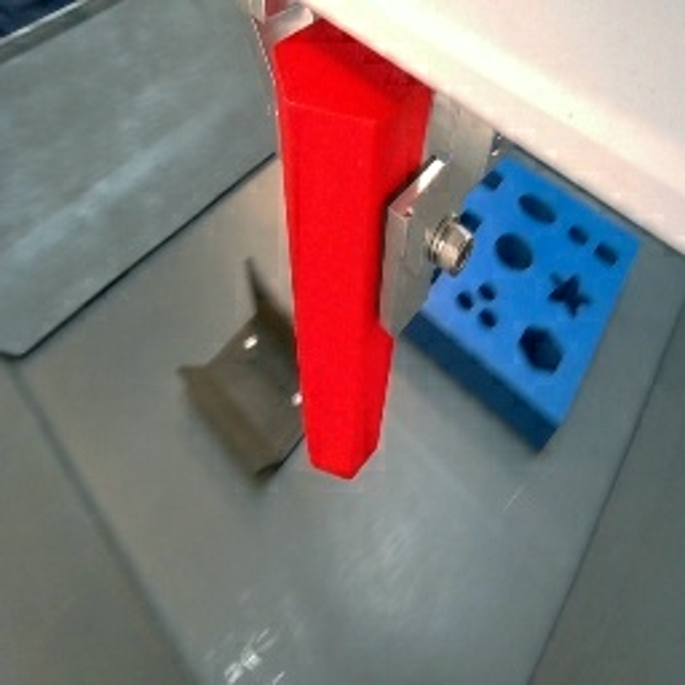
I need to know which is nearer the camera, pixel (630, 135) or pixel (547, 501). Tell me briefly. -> It looks like pixel (630, 135) is nearer.
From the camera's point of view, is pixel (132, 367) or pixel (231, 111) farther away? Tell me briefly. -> pixel (231, 111)
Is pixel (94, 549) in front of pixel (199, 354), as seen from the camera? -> yes
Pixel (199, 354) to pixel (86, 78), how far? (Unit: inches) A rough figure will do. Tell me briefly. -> Estimated: 11 inches.
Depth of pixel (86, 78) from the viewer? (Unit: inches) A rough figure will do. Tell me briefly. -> Roughly 19 inches.
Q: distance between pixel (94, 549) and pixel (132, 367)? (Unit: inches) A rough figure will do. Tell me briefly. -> 6 inches
